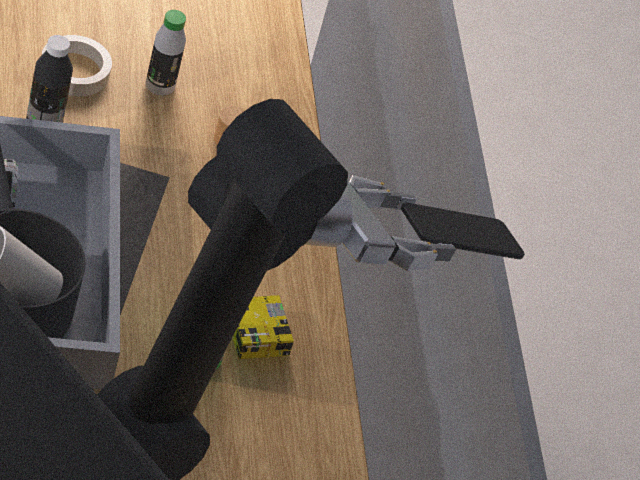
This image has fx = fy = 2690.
Operator: Estimate how far from the lens the bottle seen at <167, 54> is.
Robot: Around 3.77 m.
Operator: Is distance camera to the phone seen at <462, 230> smaller than 2 m? Reply YES or NO.
Robot: NO.
Operator: Estimate how far the phone seen at <462, 230> lies from the surface at <454, 366> in the physical scene.
Robot: Around 0.31 m.
Operator: What's the range from the camera to the box seen at <263, 330>?
Robot: Around 3.52 m.
Operator: Depth estimate for the surface at <146, 223>, please.
Robot: Around 3.65 m.
Operator: Camera-to-surface at <557, 291> range?
Robot: Around 4.86 m.
